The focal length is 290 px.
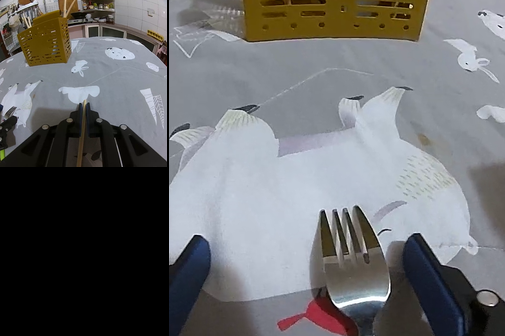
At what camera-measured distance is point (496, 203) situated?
14.2 centimetres

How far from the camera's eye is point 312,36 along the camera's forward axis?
0.222m

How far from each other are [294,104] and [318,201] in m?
0.067

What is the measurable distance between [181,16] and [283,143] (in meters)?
0.202

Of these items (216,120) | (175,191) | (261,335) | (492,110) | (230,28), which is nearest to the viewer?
(261,335)

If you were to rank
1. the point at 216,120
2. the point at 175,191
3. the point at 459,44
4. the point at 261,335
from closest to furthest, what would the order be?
the point at 261,335, the point at 175,191, the point at 216,120, the point at 459,44

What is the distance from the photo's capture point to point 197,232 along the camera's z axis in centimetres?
11.5

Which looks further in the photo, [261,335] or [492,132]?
[492,132]

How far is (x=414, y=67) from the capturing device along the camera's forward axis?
209 mm

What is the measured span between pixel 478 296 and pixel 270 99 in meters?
0.149

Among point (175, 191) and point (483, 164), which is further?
point (483, 164)

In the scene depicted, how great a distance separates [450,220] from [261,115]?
116mm

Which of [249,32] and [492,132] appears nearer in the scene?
[492,132]

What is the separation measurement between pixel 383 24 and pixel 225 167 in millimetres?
177

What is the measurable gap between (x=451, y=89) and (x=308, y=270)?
0.161 m

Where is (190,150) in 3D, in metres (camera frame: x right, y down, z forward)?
(-0.077, -0.009, 0.142)

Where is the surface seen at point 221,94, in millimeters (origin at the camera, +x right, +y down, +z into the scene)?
(-72, -46, 170)

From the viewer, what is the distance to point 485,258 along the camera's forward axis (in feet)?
0.400

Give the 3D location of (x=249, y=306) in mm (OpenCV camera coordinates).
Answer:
(-32, 53, 100)

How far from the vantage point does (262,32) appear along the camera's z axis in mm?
210

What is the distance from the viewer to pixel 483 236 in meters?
0.129

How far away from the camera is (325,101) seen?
0.569 feet

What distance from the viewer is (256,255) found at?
113mm
